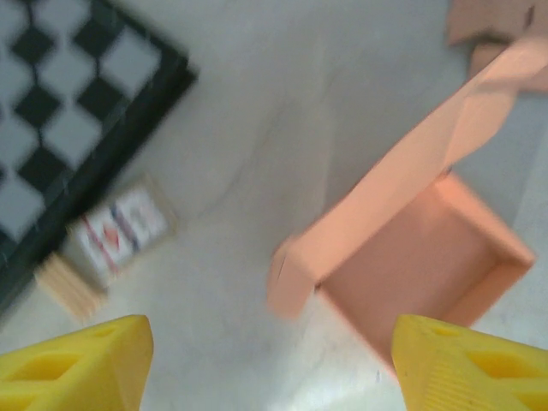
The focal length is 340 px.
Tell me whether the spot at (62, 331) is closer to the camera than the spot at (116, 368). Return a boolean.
false
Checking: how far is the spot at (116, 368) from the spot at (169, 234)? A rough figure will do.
25 cm
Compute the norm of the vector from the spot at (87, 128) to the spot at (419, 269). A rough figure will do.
33 cm
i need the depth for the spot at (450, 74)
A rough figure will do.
33 cm
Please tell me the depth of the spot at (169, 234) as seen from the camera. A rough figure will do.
31 cm
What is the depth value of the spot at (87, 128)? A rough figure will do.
29 cm
